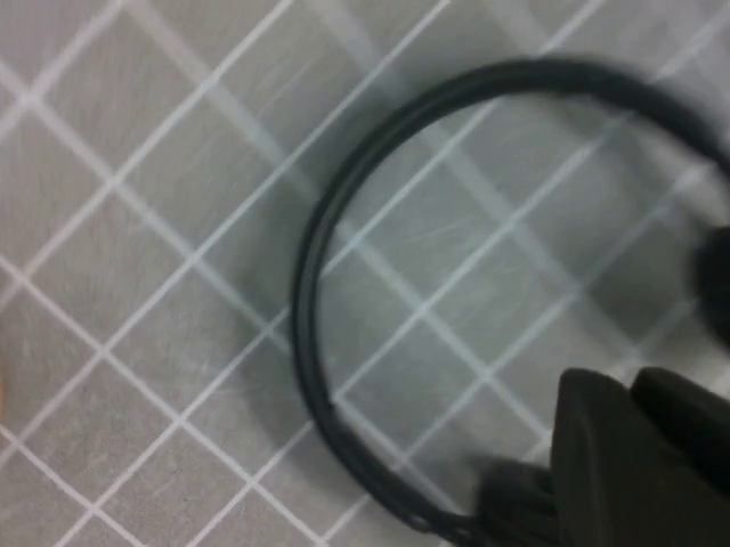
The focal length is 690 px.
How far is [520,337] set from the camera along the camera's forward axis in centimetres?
29.9

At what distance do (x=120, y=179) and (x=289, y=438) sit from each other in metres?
0.131

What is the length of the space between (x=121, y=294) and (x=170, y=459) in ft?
0.245

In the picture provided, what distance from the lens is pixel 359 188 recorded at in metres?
0.290

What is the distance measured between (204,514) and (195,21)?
0.209 metres

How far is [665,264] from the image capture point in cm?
29.8

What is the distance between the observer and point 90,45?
0.925ft

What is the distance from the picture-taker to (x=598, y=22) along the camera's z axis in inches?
11.39

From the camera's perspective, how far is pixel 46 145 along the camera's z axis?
11.28 inches

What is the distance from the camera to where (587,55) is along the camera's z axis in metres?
0.290

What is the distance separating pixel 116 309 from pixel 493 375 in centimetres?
16.3

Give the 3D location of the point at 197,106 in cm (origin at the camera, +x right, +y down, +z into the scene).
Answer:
(-7.0, -7.1, 28.6)

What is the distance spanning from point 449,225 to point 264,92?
3.72 inches

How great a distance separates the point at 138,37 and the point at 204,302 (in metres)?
0.111

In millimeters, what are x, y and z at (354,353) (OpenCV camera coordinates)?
(-6, 32, 297)

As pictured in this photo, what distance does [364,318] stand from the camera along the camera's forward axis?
11.64 inches

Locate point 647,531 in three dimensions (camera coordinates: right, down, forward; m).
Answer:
(0.028, 0.025, 0.070)

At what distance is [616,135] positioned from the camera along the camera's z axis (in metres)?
0.292
